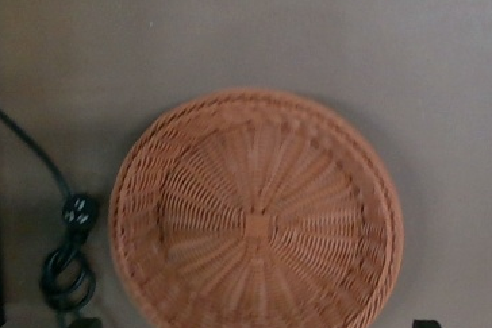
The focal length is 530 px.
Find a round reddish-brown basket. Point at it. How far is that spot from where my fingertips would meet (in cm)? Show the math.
Where the fingertips would meet: at (262, 326), depth ~ 16.3 cm
Round reddish-brown basket: at (257, 217), depth ~ 55.7 cm
Forward = object depth - fingertip depth = 55.7 - 16.3 = 39.4 cm
Right of the fingertips ~ -3.4 cm
Down from the fingertips ~ 1.1 cm
Total distance = sqrt(forward**2 + right**2 + down**2) = sqrt(39.4**2 + (-3.4)**2 + 1.1**2) = 39.6 cm
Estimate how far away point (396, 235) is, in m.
0.506
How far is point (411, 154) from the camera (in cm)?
54.5
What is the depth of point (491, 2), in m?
0.509
